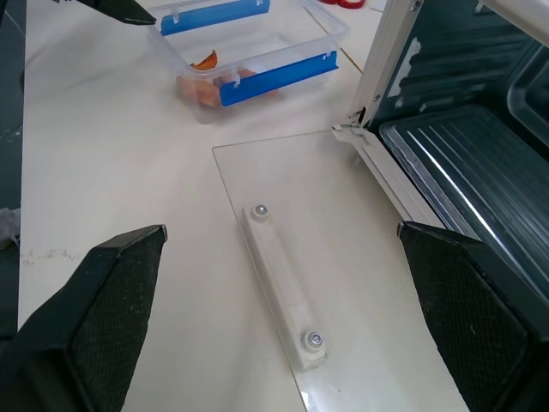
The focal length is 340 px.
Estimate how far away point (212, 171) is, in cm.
31.2
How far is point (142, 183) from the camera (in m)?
0.30
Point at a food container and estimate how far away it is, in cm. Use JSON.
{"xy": [250, 38], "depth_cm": 44.0}
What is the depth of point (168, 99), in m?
0.36
